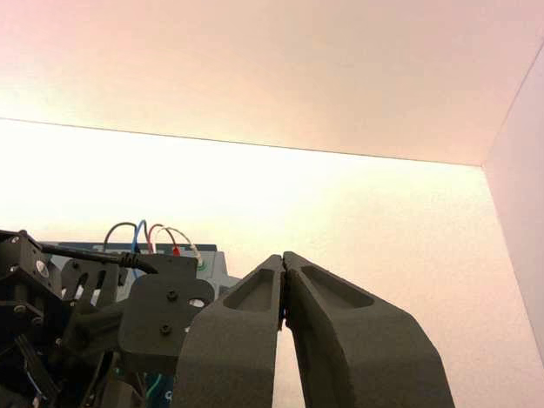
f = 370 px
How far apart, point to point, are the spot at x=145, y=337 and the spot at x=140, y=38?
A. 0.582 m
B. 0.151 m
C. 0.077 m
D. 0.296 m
A.
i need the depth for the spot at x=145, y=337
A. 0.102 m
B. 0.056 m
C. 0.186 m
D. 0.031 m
C.
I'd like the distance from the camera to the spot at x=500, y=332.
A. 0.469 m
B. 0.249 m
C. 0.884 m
A.
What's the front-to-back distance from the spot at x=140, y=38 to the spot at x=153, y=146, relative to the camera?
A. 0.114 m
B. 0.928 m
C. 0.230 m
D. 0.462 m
A.
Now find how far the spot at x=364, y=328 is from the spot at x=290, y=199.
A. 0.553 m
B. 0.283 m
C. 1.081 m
A.
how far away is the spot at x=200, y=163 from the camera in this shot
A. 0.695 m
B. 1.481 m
A.
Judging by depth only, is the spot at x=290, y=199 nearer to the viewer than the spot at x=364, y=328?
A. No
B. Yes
A.
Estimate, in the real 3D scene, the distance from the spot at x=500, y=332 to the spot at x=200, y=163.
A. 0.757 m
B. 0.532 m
B.
